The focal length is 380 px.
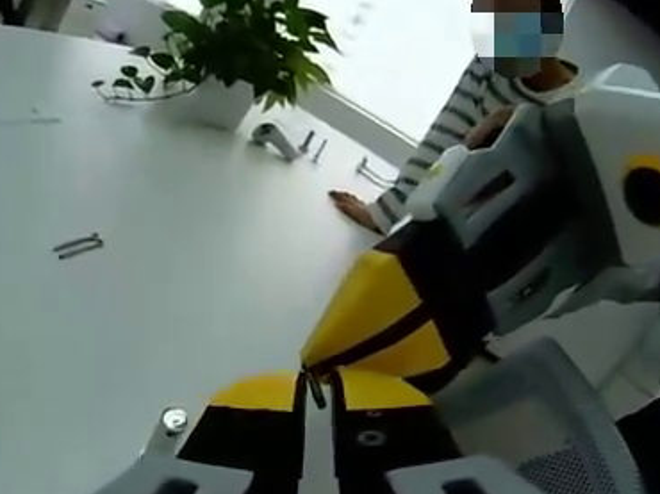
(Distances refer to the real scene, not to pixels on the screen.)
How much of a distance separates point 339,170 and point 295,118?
1.805 ft

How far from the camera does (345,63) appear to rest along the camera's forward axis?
2337 mm

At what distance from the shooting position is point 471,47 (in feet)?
6.849

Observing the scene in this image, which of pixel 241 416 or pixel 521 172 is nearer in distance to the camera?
pixel 241 416

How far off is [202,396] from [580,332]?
262.4cm

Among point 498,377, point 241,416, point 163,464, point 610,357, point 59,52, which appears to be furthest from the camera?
point 610,357

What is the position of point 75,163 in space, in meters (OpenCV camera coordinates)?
(-0.310, -0.094, 0.374)

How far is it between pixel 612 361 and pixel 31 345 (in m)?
3.036

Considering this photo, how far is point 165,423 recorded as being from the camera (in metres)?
0.150

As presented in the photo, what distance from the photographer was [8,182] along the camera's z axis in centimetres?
27.2

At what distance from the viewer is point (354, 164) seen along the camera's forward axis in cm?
134.8

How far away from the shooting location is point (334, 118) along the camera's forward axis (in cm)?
239.8

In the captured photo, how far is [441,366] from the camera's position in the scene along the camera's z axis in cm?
13.2

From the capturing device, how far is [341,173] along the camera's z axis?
3.600 ft

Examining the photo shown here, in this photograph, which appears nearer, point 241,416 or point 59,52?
point 241,416

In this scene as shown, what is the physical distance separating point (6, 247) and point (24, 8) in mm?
3855

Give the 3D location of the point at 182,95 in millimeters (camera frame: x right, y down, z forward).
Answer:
(-389, -395, 881)

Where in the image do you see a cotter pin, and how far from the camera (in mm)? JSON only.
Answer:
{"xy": [81, 243], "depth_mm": 287}

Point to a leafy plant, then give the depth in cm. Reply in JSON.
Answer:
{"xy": [238, 41], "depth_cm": 68.3}
